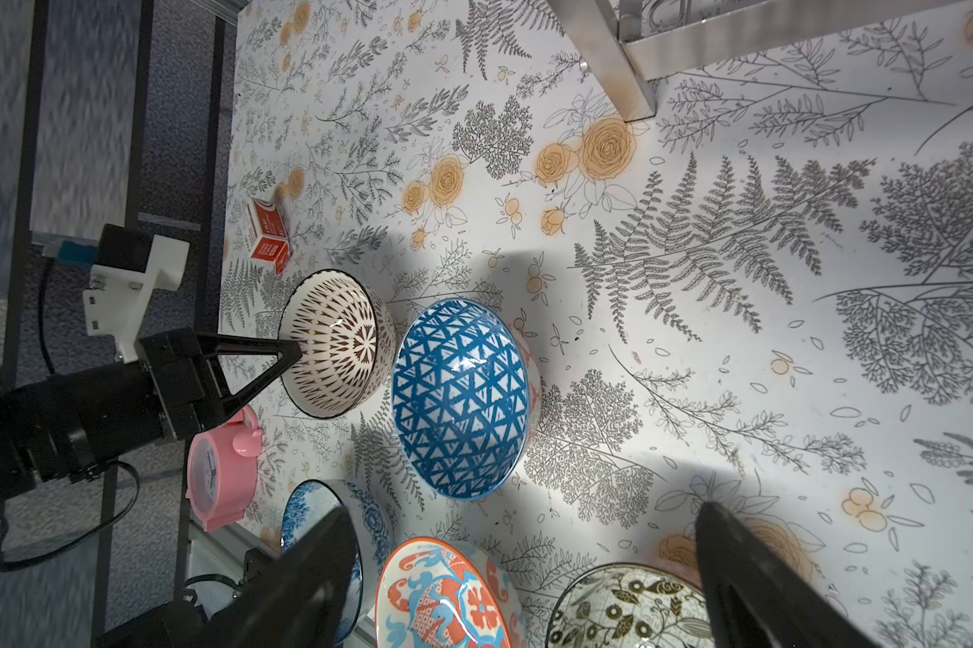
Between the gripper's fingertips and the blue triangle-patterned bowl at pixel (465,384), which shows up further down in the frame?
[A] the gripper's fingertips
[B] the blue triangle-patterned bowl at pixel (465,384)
[A] the gripper's fingertips
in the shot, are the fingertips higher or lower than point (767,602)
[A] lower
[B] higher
[B] higher
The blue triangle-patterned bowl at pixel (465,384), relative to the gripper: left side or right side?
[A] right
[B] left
[B] left
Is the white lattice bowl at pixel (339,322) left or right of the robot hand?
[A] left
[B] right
[A] left
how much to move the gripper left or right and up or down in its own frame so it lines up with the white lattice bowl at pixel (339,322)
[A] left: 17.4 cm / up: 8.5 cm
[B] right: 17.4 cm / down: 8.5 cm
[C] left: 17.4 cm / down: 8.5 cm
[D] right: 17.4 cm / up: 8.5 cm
[C] left: 17.4 cm / down: 8.5 cm
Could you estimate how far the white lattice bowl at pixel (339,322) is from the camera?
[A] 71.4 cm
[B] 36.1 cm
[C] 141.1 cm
[B] 36.1 cm
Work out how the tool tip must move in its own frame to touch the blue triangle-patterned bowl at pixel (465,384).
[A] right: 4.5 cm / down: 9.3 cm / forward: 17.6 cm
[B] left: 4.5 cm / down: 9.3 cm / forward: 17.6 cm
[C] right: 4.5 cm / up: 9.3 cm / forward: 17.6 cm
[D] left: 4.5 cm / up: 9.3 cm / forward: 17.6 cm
[B] left: 4.5 cm / down: 9.3 cm / forward: 17.6 cm
